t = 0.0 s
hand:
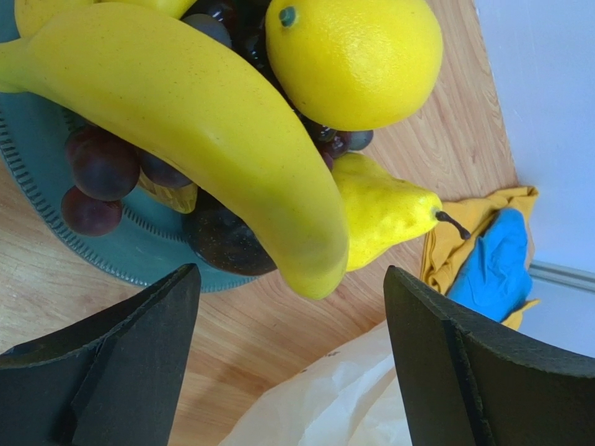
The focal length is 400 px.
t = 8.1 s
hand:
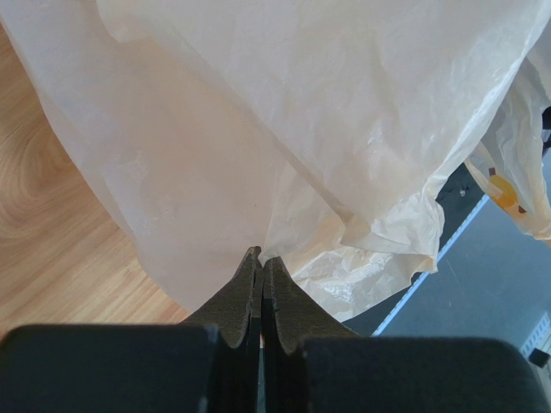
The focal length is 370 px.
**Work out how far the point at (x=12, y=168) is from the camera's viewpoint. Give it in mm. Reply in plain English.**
It's 204 millimeters away.

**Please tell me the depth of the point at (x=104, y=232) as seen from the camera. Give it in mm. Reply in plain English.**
Roughly 238 millimeters.

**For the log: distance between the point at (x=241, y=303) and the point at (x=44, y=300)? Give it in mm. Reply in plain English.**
Approximately 199 millimeters.

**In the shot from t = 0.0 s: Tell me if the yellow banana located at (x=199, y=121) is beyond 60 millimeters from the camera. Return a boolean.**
True

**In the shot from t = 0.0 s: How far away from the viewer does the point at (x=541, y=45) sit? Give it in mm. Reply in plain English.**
Depth: 432 millimeters.

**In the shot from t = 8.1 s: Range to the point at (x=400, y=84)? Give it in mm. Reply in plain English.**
Depth: 139 millimeters.

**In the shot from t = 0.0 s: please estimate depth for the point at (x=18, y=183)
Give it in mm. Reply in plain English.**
I'd estimate 154 millimeters.

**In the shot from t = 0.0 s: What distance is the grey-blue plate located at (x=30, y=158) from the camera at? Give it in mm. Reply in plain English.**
Its depth is about 156 millimeters.

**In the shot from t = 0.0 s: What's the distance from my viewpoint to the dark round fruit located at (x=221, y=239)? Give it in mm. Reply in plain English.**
188 millimeters from the camera.

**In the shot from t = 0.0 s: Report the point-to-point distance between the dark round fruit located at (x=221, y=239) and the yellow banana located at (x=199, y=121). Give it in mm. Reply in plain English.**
They're about 90 millimeters apart.

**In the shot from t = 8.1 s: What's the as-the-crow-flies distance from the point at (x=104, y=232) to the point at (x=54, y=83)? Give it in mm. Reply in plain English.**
93 millimeters

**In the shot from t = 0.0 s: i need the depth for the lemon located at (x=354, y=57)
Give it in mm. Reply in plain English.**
Approximately 144 millimeters.

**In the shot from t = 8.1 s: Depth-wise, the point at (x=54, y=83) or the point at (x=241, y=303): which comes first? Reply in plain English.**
That's the point at (x=241, y=303).

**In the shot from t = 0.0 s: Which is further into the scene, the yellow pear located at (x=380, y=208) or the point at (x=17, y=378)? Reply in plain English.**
The yellow pear located at (x=380, y=208) is further.

